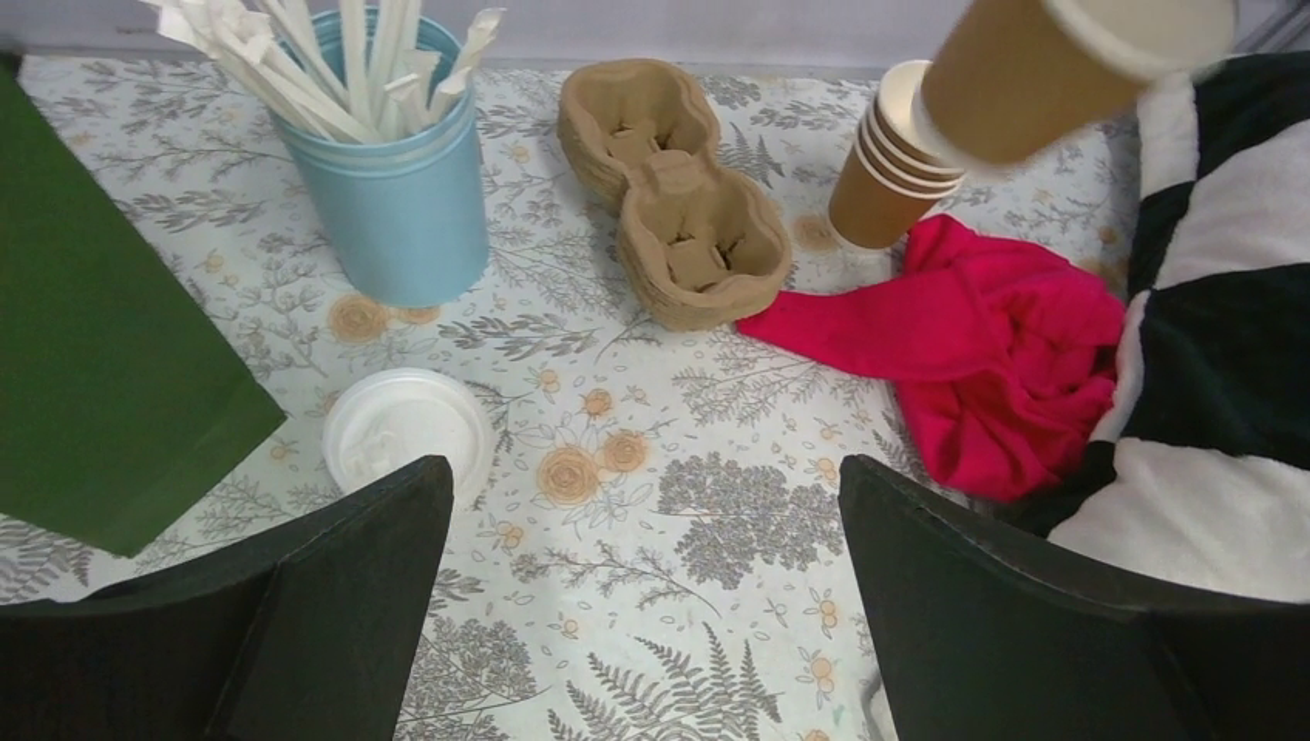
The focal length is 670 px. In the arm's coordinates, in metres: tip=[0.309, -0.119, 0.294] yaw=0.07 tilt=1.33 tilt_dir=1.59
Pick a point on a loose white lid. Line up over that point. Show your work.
Loose white lid: pixel (405, 434)
Where the gripper would land: (573, 612)
Gap right in the image: about -0.108 m
Gap up in the image: about 0.096 m
Image right, in the arm's axes = (cos(yaw), sin(yaw)) = (cos(0.07), sin(0.07)) = (0.998, 0.070)
Image up, in the arm's axes = (-sin(yaw), cos(yaw)) = (-0.070, 0.998)
Move = gap right * image right + gap up * image up = -0.108 * (0.998, 0.070) + 0.096 * (-0.070, 0.998) = (-0.115, 0.088) m
Target = tip + move = (0.309, -0.119) + (-0.115, 0.088) = (0.194, -0.031) m
Distance to move = sqrt((-0.115)^2 + 0.088^2) = 0.145 m
Lined up before the move (within 0.02 m)? 0.145 >= 0.02, so no
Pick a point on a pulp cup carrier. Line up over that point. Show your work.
Pulp cup carrier: pixel (672, 192)
Where the gripper would land: (573, 612)
Gap right in the image: about 0.048 m
Gap up in the image: about 0.264 m
Image right, in the arm's axes = (cos(yaw), sin(yaw)) = (cos(0.07), sin(0.07)) = (0.998, 0.070)
Image up, in the arm's axes = (-sin(yaw), cos(yaw)) = (-0.070, 0.998)
Move = gap right * image right + gap up * image up = 0.048 * (0.998, 0.070) + 0.264 * (-0.070, 0.998) = (0.029, 0.267) m
Target = tip + move = (0.309, -0.119) + (0.029, 0.267) = (0.338, 0.148) m
Distance to move = sqrt(0.029^2 + 0.267^2) = 0.269 m
Lined up before the move (within 0.02 m)? 0.269 >= 0.02, so no
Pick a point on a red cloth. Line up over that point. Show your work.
Red cloth: pixel (989, 341)
Where the gripper would land: (573, 612)
Gap right in the image: about 0.286 m
Gap up in the image: about 0.184 m
Image right, in the arm's axes = (cos(yaw), sin(yaw)) = (cos(0.07), sin(0.07)) = (0.998, 0.070)
Image up, in the arm's axes = (-sin(yaw), cos(yaw)) = (-0.070, 0.998)
Move = gap right * image right + gap up * image up = 0.286 * (0.998, 0.070) + 0.184 * (-0.070, 0.998) = (0.273, 0.204) m
Target = tip + move = (0.309, -0.119) + (0.273, 0.204) = (0.582, 0.085) m
Distance to move = sqrt(0.273^2 + 0.204^2) = 0.341 m
Lined up before the move (within 0.02 m)? 0.341 >= 0.02, so no
